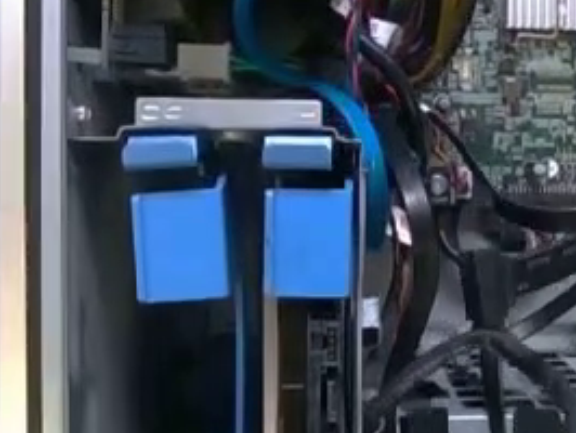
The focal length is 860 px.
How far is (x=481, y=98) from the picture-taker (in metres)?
0.335

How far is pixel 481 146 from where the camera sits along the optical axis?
1.106 feet

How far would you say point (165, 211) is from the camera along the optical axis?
0.208 meters

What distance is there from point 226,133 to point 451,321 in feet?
0.575

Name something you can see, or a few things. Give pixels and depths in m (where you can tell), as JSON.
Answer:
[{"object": "black cable", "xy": [479, 323]}, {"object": "disk", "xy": [306, 241], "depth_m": 0.208}]

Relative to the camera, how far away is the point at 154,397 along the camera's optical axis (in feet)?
1.021

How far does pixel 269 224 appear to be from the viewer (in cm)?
20.6

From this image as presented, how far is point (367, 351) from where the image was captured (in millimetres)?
260

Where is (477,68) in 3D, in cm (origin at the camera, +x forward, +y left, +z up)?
(33.5, -7.6, 5.9)

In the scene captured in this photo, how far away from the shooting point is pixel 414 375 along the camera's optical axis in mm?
258

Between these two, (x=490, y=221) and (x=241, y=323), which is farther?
(x=490, y=221)

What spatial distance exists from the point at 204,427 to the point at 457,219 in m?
0.127

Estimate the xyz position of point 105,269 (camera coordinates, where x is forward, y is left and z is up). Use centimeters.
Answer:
(24.3, 4.9, -1.4)

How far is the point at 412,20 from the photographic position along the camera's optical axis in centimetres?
27.6

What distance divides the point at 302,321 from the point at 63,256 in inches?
2.26

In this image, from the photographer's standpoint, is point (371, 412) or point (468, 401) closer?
point (371, 412)

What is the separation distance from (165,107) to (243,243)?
0.131 feet

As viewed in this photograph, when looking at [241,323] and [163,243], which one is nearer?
[163,243]
